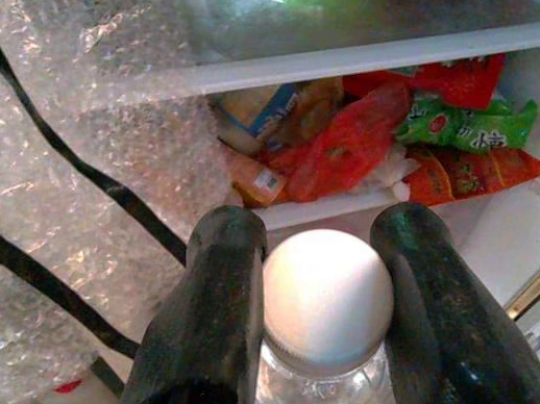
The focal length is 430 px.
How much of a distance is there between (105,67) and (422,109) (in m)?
0.377

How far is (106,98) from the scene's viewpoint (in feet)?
0.816

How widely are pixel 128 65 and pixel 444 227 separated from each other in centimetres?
22.4

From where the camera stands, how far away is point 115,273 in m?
0.245

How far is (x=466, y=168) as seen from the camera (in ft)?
1.752

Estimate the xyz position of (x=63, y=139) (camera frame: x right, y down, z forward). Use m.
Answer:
(-0.105, -0.032, 0.218)

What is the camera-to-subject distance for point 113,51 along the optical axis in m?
0.243

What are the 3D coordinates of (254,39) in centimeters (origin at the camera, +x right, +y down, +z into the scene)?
(-1.5, -16.2, 42.3)

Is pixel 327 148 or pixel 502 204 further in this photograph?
pixel 502 204

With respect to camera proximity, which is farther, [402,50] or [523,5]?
[523,5]

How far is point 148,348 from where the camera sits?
0.063 meters

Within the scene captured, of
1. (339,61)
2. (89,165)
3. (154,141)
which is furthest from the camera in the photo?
(339,61)

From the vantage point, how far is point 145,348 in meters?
0.064

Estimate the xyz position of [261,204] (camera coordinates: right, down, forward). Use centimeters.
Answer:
(-1.1, 0.3, 50.8)

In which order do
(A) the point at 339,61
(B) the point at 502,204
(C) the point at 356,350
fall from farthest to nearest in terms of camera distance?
1. (B) the point at 502,204
2. (A) the point at 339,61
3. (C) the point at 356,350

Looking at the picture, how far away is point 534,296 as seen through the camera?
61.8 cm

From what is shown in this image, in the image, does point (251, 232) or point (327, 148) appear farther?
point (327, 148)

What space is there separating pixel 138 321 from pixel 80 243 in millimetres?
72

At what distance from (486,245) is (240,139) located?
451mm

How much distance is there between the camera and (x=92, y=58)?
0.234 m

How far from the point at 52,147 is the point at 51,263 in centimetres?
5.9

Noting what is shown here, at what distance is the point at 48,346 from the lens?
23.2cm

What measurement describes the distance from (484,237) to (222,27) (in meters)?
0.523
